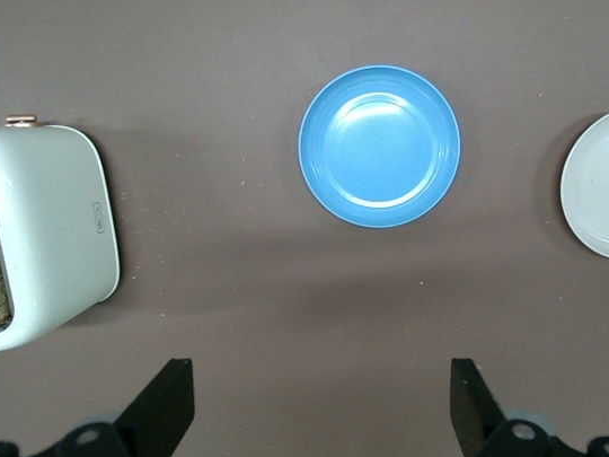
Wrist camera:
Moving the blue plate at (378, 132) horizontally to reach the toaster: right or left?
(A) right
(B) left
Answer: B
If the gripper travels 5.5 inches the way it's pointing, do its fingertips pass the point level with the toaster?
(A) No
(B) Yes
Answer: A
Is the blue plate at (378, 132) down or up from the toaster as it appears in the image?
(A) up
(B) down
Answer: A
